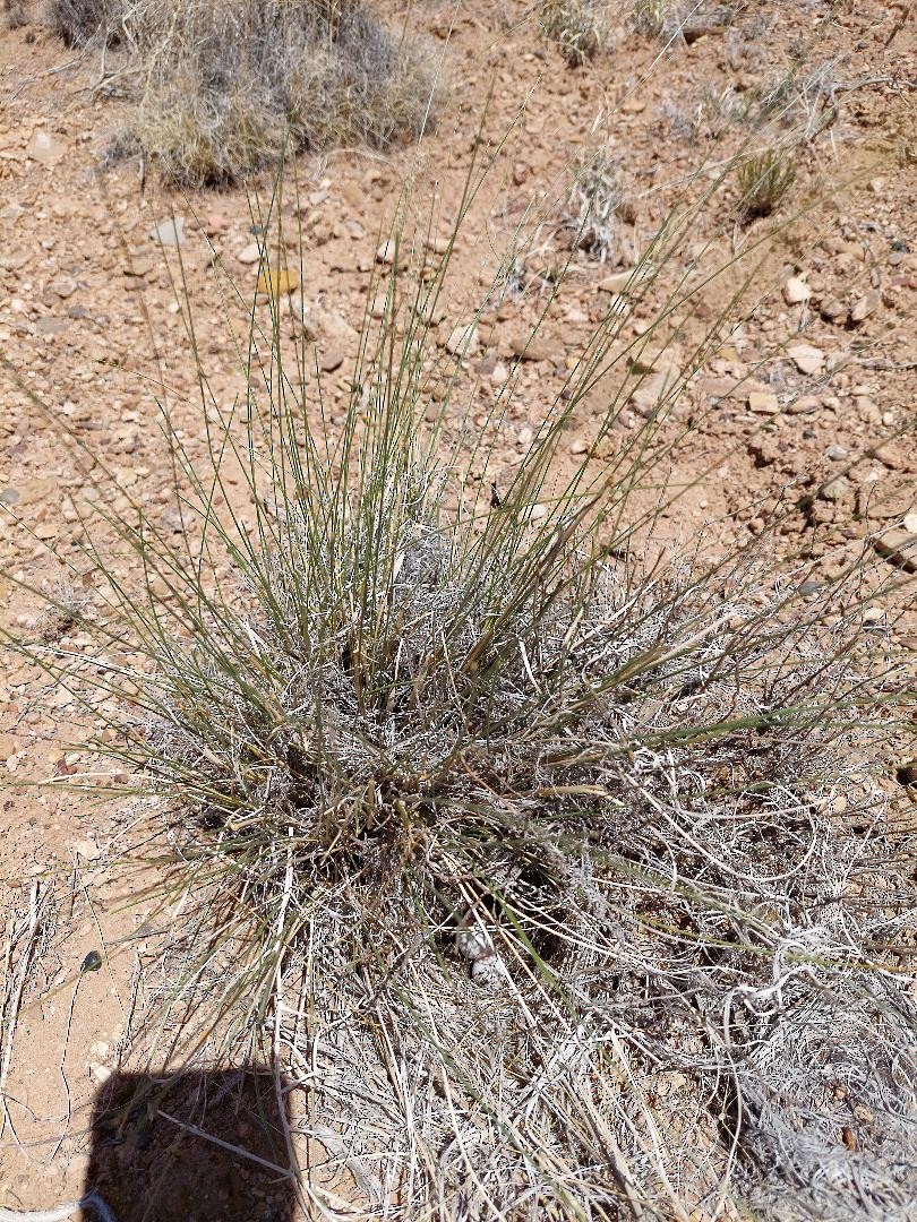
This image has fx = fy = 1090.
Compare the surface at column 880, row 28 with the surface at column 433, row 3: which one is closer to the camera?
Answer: The surface at column 880, row 28.
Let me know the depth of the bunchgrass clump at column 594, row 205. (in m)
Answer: 0.97 m.
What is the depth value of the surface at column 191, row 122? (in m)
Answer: 1.06 m.
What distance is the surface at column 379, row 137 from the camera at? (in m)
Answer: 1.10 m.
